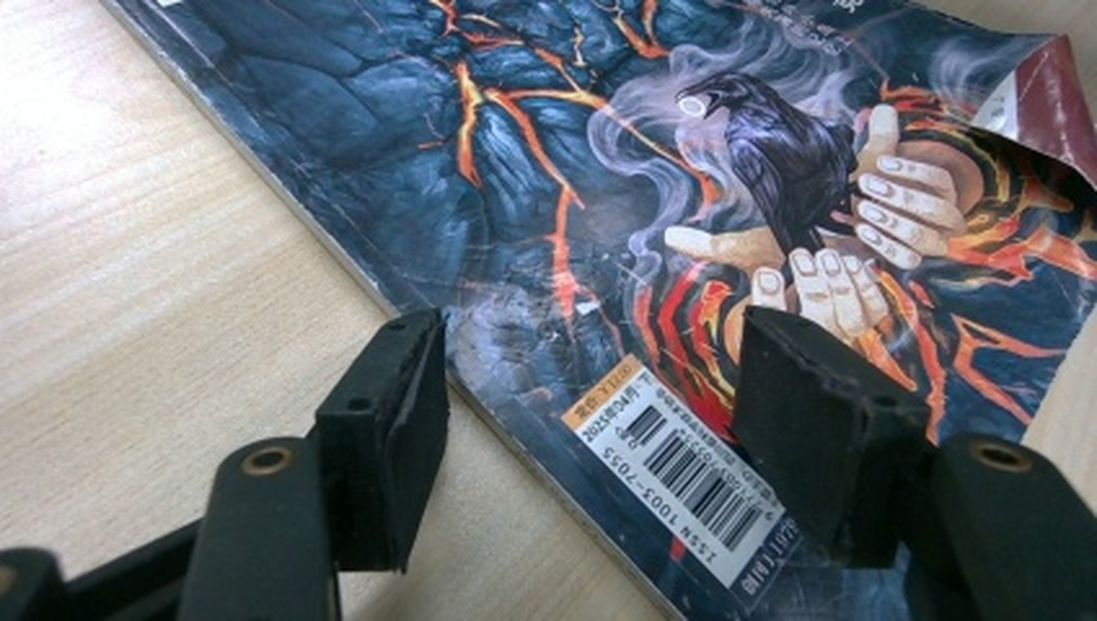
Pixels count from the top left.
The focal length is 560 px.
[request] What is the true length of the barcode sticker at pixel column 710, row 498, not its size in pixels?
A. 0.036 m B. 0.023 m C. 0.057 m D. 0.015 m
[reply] A
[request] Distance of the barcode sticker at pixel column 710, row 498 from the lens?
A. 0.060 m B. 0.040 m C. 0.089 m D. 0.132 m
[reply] C
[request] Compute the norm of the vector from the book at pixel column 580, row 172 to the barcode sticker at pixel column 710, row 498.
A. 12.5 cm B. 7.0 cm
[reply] B
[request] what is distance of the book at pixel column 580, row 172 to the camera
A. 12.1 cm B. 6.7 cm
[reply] A
